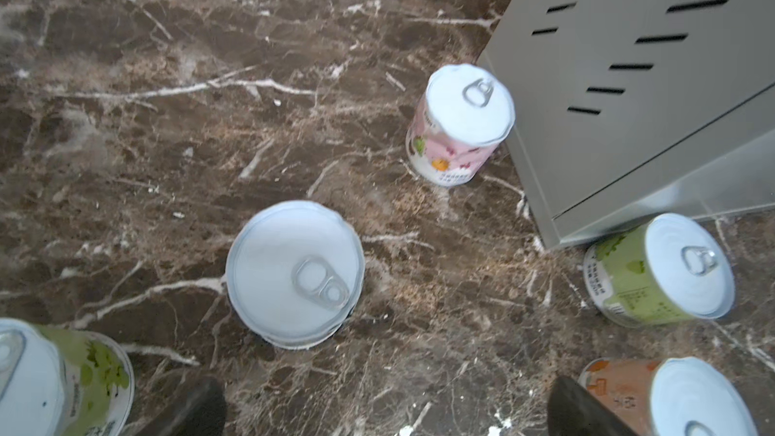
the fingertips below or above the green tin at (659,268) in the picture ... Below.
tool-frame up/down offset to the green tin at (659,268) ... 5.3 cm down.
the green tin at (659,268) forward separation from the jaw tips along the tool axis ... 13.0 cm.
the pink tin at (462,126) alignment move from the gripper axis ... 6.2 cm right / 3.0 cm up.
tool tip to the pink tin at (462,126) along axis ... 18.7 cm.
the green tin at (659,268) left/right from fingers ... 20.2 cm right.
